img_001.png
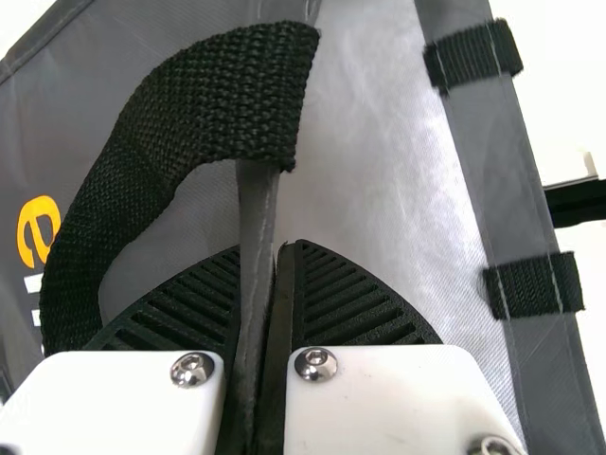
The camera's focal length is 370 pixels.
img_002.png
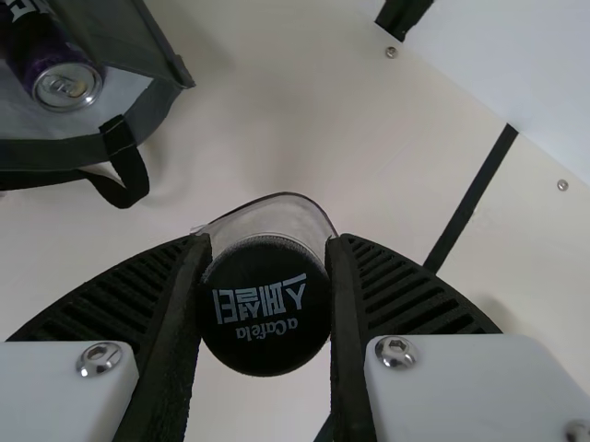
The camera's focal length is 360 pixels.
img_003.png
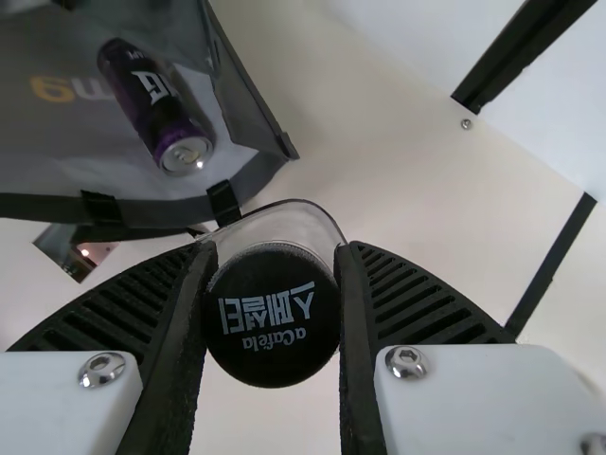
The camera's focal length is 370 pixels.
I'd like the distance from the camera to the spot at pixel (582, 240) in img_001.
12.2 inches
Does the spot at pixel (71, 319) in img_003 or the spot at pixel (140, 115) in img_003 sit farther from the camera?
The spot at pixel (140, 115) in img_003
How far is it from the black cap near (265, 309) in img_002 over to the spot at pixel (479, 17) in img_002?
14.3 inches
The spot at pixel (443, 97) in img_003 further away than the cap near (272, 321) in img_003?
Yes
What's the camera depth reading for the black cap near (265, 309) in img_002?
3.9 inches
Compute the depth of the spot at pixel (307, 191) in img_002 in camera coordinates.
15.0 inches
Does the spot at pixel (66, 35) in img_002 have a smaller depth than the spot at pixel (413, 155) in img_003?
Yes
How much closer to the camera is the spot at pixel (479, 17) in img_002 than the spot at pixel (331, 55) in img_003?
4.9 inches
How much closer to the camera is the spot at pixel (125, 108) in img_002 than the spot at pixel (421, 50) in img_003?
4.5 inches
